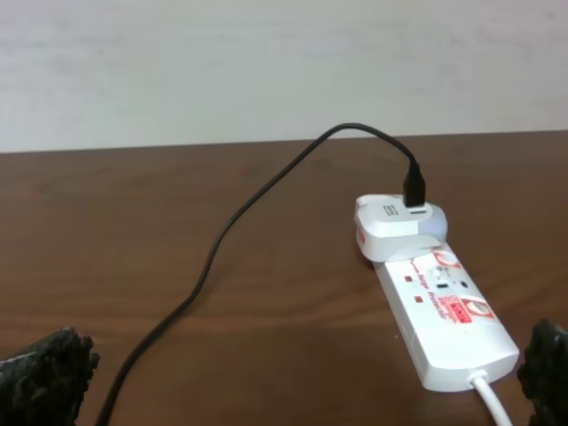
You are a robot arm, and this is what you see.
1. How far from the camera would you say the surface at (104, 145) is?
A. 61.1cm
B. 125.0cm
A
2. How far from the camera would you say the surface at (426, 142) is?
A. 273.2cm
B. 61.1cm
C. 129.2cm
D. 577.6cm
B
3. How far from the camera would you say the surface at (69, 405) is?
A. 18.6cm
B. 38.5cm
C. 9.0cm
C
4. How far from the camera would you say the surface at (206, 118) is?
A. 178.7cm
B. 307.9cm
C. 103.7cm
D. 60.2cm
D
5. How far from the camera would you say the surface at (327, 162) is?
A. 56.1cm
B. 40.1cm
A
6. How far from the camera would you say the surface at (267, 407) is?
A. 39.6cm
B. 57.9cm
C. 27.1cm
C
